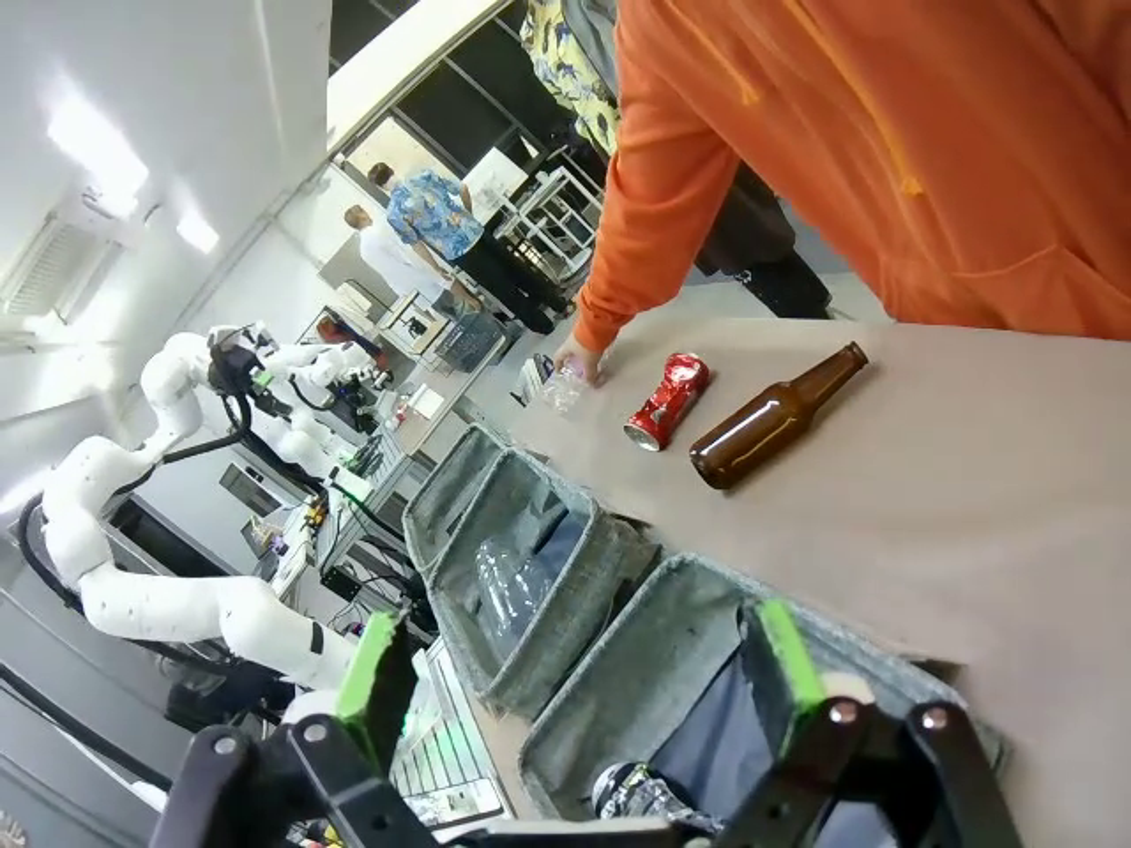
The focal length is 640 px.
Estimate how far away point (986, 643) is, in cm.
31.6
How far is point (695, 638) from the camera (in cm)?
48.9
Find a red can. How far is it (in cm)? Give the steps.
Pixel: (667, 400)
Edge pixels: (640, 444), (697, 357)
Size in the image = sqrt((697 - 640)**2 + (444 - 357)**2) = 104 px
Physical size ~ 12.7 cm
Depth = focal length * physical size / size in the image = 640 * 12.7 / 104 = 78.2 cm
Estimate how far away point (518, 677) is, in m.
0.545
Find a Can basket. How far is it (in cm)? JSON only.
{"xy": [707, 592], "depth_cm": 47.8}
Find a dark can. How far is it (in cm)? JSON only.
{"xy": [645, 797], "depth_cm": 38.2}
